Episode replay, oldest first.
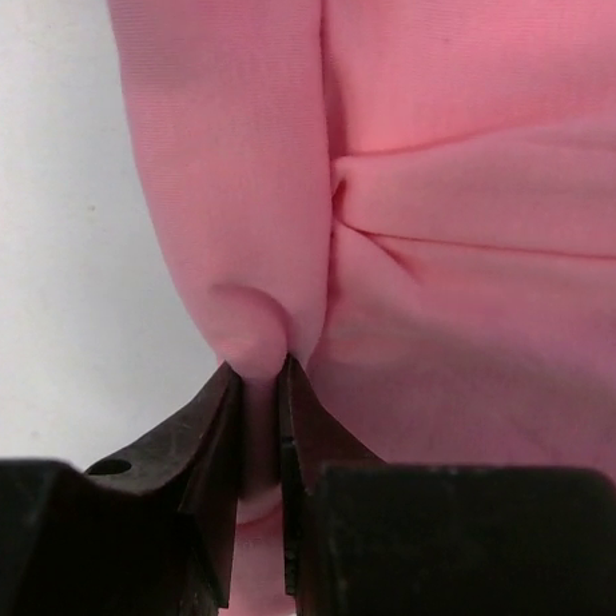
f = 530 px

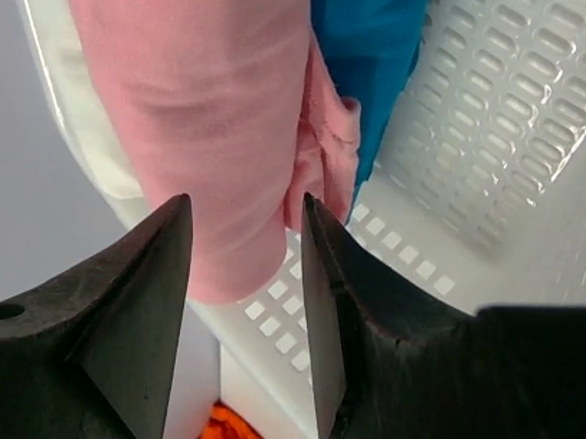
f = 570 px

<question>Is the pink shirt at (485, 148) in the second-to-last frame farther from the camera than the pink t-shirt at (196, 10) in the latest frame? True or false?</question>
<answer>false</answer>
